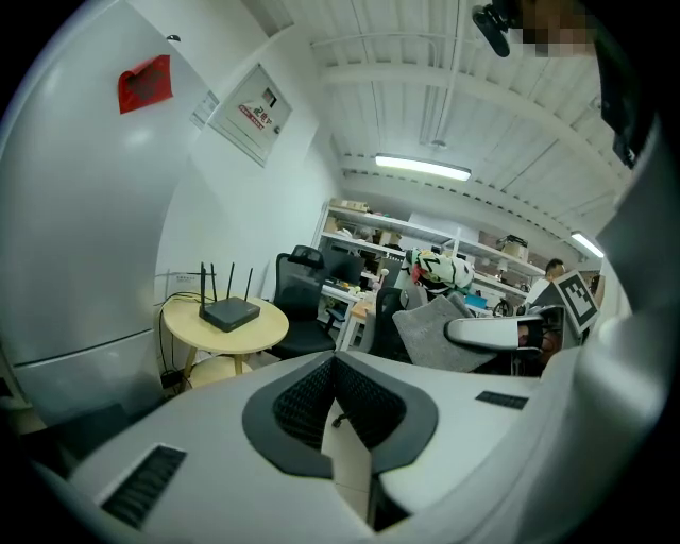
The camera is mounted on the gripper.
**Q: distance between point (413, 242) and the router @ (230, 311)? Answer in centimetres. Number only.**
304

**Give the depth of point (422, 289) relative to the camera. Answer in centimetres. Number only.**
62

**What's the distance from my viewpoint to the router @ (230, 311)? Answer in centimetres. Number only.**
60

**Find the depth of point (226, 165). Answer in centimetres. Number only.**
74

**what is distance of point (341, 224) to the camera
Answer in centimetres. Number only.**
273

